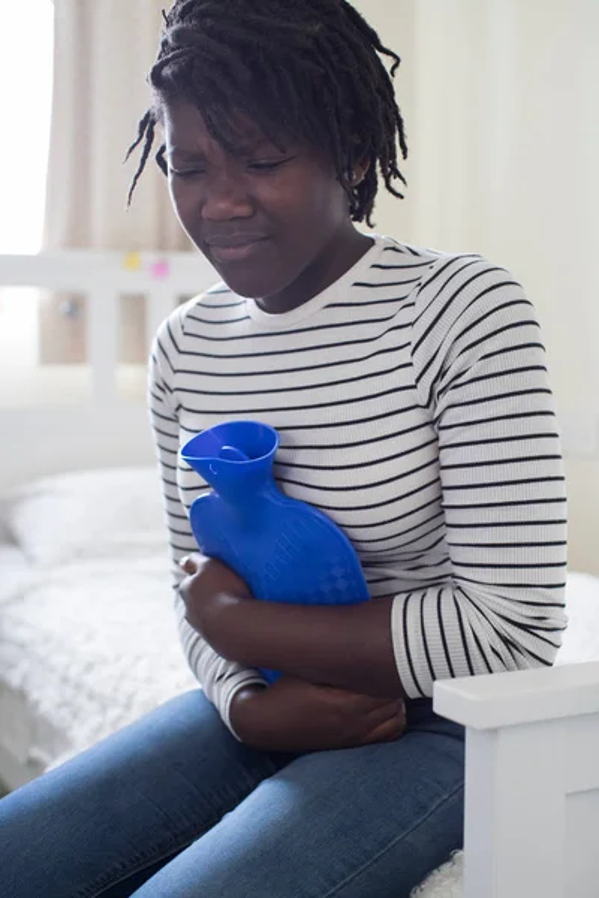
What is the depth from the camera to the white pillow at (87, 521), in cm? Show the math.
Opposite edges: (8, 524), (164, 509)
Physical size across the line of sight ~ 38.2 cm
Apparent size = sqrt((164 - 8)**2 + (524 - 509)**2) = 157 px
Focal length ~ 1120 px
Depth = focal length * physical size / apparent size = 1120 * 38.2 / 157 = 272.5 cm
